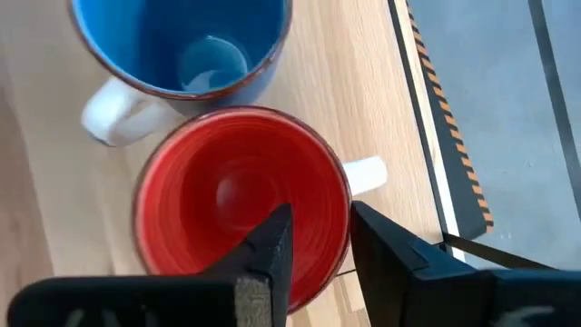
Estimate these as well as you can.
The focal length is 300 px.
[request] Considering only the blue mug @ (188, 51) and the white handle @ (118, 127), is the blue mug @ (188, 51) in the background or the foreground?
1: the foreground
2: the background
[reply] 2
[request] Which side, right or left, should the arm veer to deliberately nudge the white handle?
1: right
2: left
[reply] 2
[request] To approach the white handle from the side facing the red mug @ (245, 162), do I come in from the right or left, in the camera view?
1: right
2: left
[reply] 1
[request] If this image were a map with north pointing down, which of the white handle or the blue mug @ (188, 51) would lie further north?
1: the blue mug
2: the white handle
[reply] 2
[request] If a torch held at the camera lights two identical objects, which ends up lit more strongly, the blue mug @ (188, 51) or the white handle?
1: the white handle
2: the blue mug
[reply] 1
